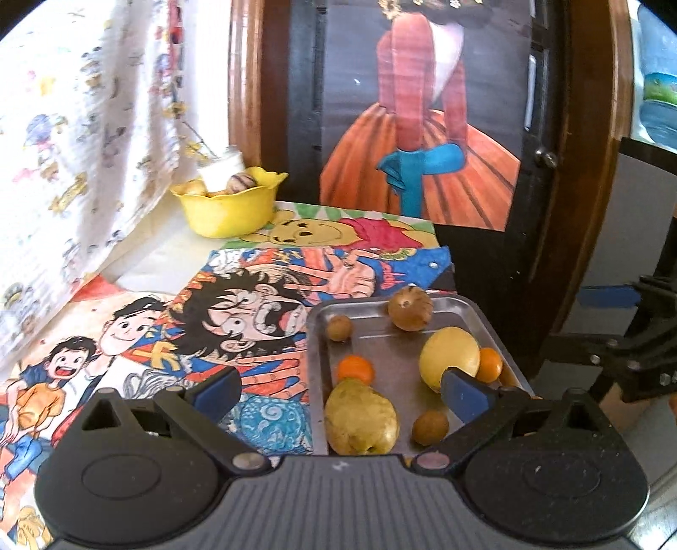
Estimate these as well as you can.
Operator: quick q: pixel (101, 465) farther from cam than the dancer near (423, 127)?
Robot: no
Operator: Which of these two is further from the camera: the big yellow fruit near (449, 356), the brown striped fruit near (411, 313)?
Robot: That's the brown striped fruit.
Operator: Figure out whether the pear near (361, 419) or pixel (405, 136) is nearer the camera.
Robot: I'd say the pear near (361, 419).
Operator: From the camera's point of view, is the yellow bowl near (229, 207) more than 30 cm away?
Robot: yes
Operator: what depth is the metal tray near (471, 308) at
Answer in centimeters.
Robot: Maybe 35.6 cm.
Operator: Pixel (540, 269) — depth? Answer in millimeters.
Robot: Depth: 886 mm.
